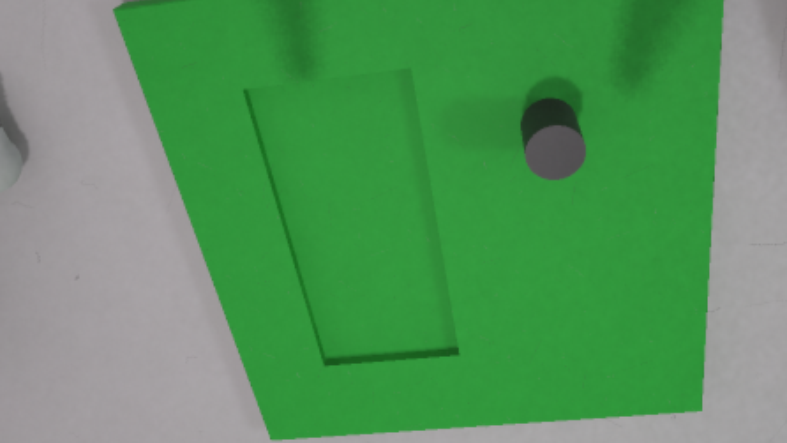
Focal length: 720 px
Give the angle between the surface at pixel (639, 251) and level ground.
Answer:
0 degrees
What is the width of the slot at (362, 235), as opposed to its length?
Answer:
52 mm
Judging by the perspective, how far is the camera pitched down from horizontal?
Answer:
58 degrees
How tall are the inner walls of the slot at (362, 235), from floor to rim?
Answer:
4 mm
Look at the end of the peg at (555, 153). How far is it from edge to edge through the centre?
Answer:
17 mm
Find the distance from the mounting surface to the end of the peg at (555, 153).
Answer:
20 mm
